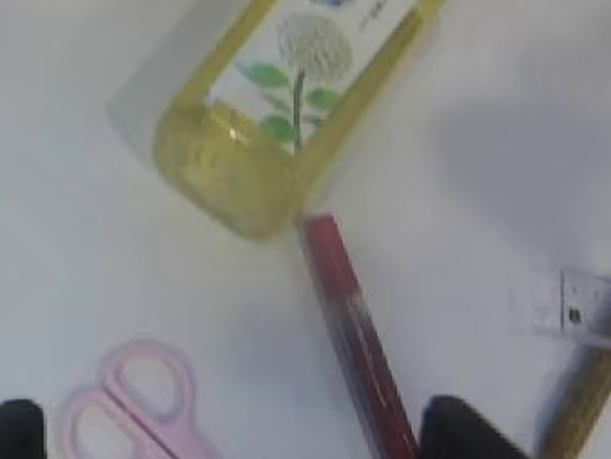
The point at (x=524, y=97) sits 0.422 m from the camera.
Seen from the camera, the point at (x=145, y=311) lies at a depth of 0.328 m.
The estimated depth of the point at (x=562, y=146) from the camera is 0.420 m.
distance from the point at (x=524, y=97) to the point at (x=562, y=146) is roughly 0.028 m
From the viewpoint of this photo, the point at (x=577, y=131) is 0.425 m away.
The camera sees the point at (x=55, y=109) at a depth of 0.341 m.
